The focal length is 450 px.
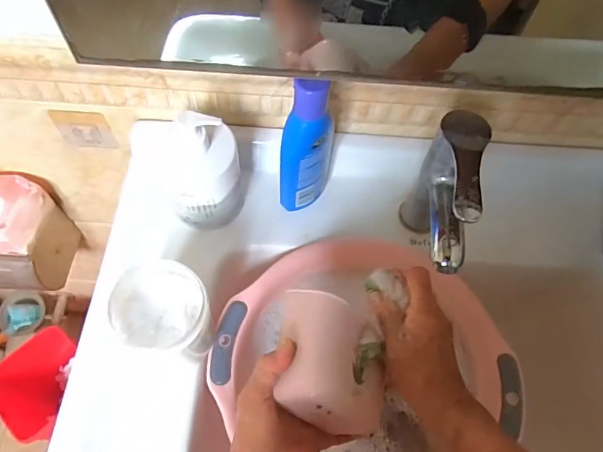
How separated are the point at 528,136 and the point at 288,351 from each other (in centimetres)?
39.2

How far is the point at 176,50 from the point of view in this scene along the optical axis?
2.170 ft

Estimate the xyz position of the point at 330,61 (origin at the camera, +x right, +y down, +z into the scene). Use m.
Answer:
(0.033, -0.188, 0.518)

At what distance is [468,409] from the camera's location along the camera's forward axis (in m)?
0.348

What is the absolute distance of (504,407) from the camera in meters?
0.464

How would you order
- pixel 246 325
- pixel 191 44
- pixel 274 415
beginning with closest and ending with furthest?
pixel 274 415, pixel 246 325, pixel 191 44

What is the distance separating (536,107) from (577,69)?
0.212 m

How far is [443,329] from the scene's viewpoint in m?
0.379

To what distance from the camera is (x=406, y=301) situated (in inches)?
15.31

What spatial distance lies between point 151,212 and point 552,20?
0.997 meters

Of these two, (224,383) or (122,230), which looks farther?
(122,230)

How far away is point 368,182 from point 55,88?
1.261 ft

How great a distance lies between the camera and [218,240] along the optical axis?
1.757 feet

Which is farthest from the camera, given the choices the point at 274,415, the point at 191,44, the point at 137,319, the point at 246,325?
the point at 191,44

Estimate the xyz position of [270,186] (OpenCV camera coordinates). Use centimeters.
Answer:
(-3.9, -5.0, 57.0)

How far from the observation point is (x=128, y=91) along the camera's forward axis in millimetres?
520

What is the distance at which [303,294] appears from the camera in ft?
1.269

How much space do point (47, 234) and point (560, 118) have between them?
2.406ft

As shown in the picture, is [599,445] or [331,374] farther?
[599,445]

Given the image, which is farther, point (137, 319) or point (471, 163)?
point (137, 319)

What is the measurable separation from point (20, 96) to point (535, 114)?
600 mm

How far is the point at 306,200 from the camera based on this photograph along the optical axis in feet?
1.778

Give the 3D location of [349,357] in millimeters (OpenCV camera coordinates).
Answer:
(38, 105, 363)
